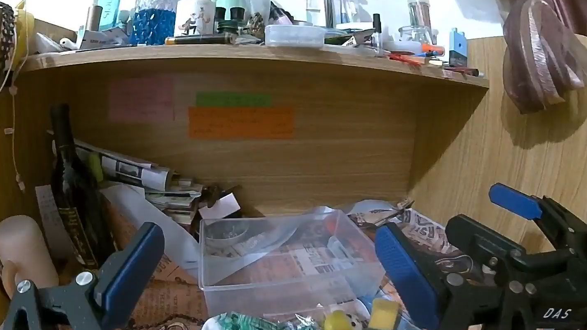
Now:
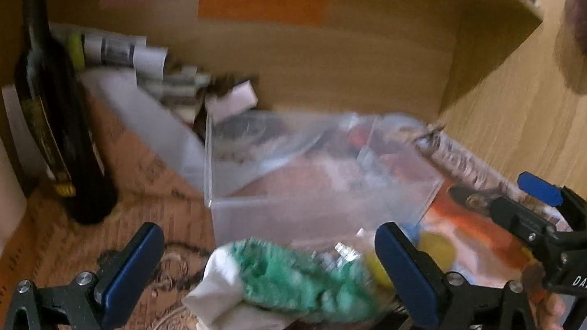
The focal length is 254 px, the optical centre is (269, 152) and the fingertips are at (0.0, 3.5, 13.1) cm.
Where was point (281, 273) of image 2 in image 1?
out of view
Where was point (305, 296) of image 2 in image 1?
out of view
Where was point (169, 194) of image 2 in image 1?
[173, 281]
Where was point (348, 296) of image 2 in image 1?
out of view
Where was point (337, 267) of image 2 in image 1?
out of view
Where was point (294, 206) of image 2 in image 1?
[271, 288]
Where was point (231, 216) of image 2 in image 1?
[220, 297]
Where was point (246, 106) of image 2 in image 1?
[231, 211]
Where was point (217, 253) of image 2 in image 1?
[209, 321]
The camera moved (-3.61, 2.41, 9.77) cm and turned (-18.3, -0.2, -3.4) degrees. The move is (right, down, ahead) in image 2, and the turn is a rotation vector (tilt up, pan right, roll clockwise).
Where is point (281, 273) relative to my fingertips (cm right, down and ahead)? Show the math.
Match in image 1: out of view, so can't triangulate
Depth by eye ≈ 15.0 cm
Right of the camera ≈ 0.8 cm
Down from the camera ≈ 7.7 cm
From the fingertips = (right, down, depth) - fingertips = (0.8, 7.7, 15.0) - (0.0, 3.5, 13.1) = (0.8, 4.2, 1.9) cm
Is that point where the fingertips would close? no
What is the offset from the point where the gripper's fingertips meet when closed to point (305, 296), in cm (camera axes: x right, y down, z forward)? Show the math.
Match in image 1: out of view, so can't triangulate
Depth by eye ≈ 13.9 cm
Right of the camera ≈ 2.2 cm
Down from the camera ≈ 9.0 cm
From the fingertips = (right, down, depth) - fingertips = (2.2, 9.0, 13.9) - (0.0, 3.5, 13.1) = (2.2, 5.5, 0.8) cm
Is that point where the fingertips would close? no
